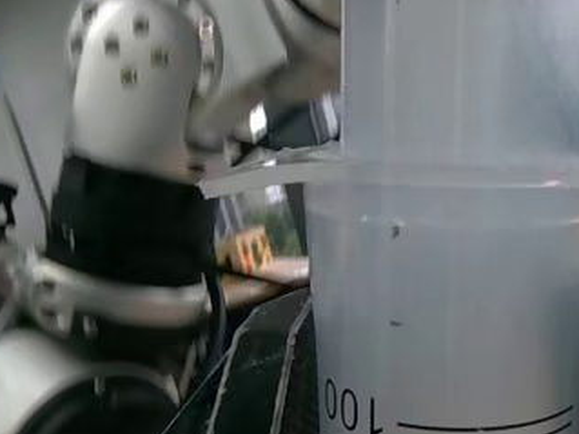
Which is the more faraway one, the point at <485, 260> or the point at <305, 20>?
point at <305, 20>
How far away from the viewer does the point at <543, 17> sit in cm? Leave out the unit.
7.5
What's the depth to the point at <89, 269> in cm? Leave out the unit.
25.8
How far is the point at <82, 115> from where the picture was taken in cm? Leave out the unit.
24.5
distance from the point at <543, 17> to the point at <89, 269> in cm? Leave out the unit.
21.1
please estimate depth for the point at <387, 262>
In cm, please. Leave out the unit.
7.6
